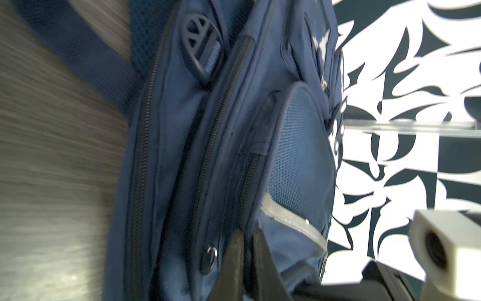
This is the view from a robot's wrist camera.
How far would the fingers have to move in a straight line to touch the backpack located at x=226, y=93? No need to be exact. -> 0.08 m
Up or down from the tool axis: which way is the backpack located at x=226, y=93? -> up
